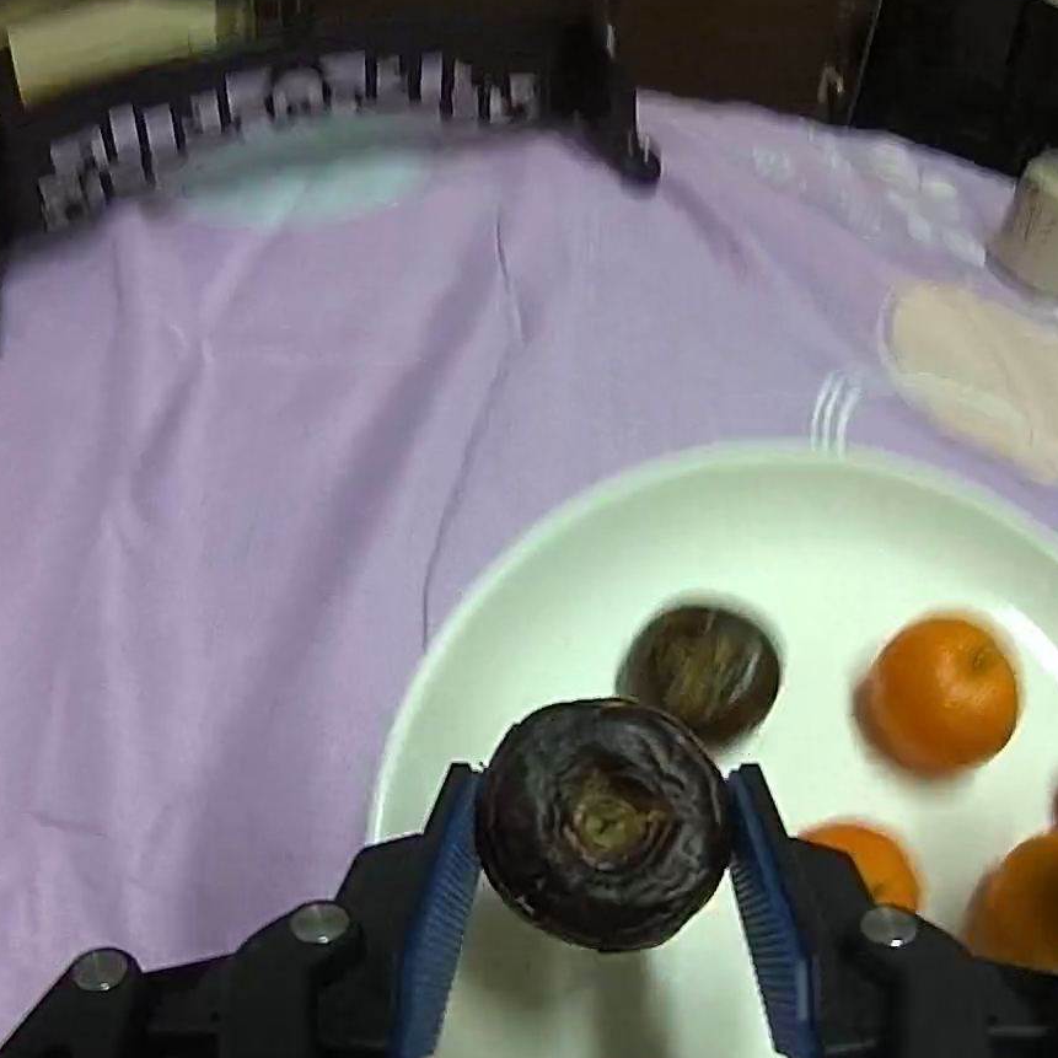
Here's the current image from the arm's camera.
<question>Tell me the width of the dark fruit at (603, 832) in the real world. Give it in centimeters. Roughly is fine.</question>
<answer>About 4cm.</answer>
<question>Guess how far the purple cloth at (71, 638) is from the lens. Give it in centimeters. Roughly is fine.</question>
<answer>About 19cm.</answer>
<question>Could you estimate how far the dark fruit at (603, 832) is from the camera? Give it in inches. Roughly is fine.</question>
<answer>About 4in.</answer>
